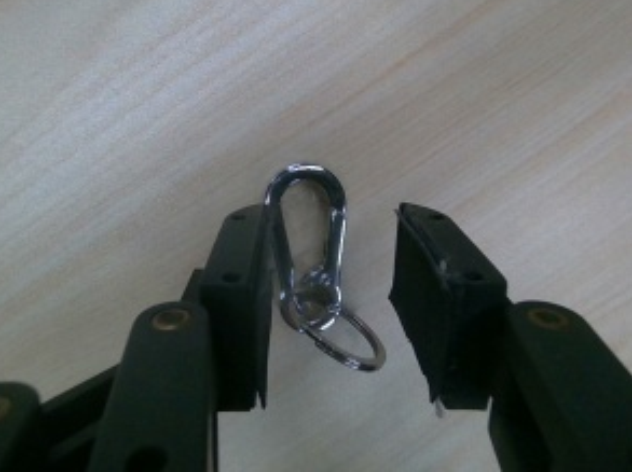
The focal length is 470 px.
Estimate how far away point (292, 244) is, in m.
0.135
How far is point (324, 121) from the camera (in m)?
0.132
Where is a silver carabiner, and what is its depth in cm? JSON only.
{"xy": [313, 309], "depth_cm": 14.0}
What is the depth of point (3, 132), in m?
0.120
